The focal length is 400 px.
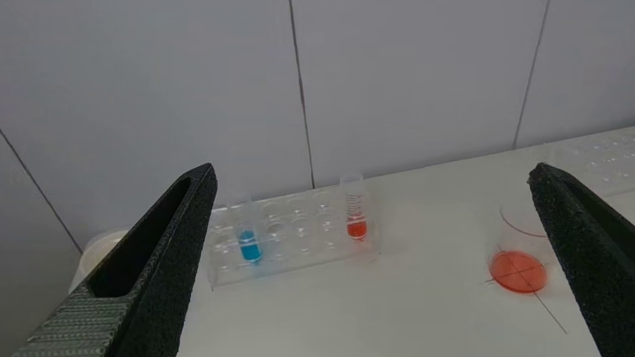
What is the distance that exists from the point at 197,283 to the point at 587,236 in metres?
0.541

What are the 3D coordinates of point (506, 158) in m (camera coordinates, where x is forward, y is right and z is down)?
(0.717, 0.351, -0.037)

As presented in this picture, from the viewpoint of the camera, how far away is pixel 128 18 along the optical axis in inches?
19.75

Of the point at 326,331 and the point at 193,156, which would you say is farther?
the point at 193,156

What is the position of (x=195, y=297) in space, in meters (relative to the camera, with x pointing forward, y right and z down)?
(0.541, -0.162, 0.160)

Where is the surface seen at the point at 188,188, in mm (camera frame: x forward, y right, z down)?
(107, -34, 3)

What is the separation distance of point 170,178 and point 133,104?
133 mm

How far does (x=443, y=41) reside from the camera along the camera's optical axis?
59.3cm

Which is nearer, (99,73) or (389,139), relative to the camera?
(99,73)

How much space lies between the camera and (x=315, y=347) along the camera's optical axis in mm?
459

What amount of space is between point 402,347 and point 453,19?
458 mm

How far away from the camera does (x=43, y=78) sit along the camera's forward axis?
526 mm

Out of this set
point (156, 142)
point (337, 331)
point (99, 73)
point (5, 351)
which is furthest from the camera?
point (5, 351)

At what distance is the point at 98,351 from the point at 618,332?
0.321ft

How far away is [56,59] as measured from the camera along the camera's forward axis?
516 mm

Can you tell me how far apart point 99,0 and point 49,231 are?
0.389m

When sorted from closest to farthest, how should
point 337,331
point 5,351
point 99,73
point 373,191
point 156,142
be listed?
point 337,331 → point 99,73 → point 156,142 → point 373,191 → point 5,351

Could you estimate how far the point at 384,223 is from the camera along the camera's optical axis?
2.010 ft

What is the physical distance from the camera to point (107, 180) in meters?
0.631

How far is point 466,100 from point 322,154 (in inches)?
10.33

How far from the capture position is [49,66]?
518mm

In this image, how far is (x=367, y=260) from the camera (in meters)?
0.556

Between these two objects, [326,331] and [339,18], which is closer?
[326,331]
